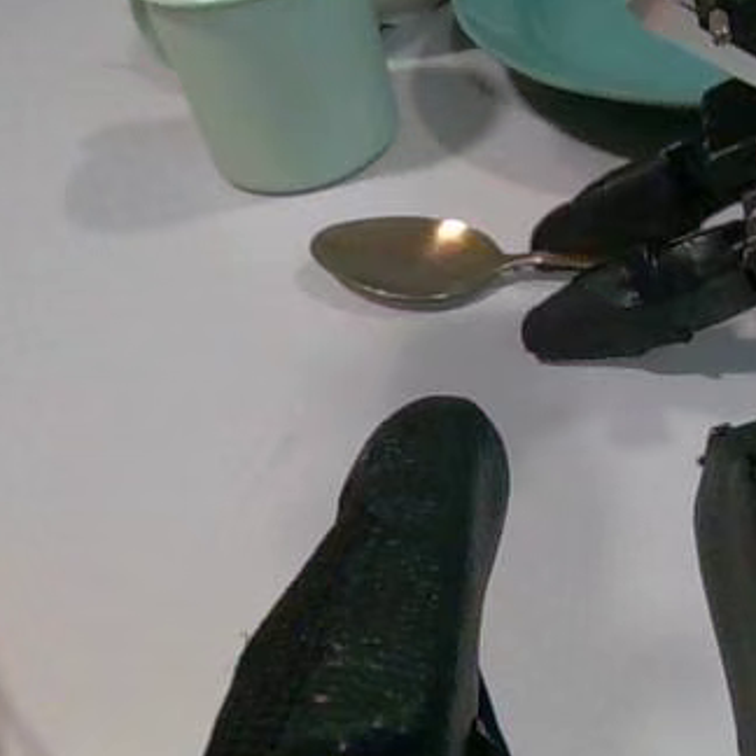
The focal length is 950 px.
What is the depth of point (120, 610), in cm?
24.2
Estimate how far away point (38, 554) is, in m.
0.26
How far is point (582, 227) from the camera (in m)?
0.30
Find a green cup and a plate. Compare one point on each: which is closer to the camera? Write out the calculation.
Green cup: at (250, 3), depth ≈ 30.3 cm
Plate: at (526, 5), depth ≈ 40.7 cm
Comparison: 30.3 < 40.7
Closer: green cup
